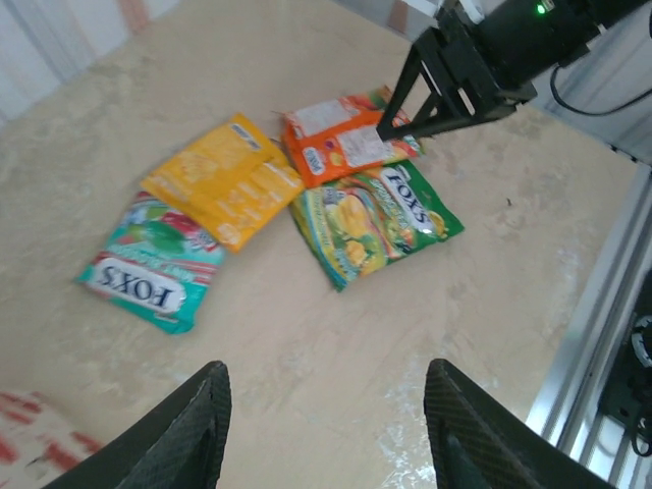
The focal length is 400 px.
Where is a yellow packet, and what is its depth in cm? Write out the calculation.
Position in the image: (224, 184)
Edges: (189, 144), (264, 225)
Apparent size = sqrt((264 - 189)^2 + (225 - 144)^2) = 110 px
True size: about 13.0 cm
Distance from the camera = focal length * true size / apparent size = 400 * 13.0 / 110 = 47.3 cm
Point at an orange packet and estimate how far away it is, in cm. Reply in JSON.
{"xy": [341, 143], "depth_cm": 48.3}
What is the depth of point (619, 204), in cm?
51.4
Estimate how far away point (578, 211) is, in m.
0.504
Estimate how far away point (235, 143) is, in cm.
47.0
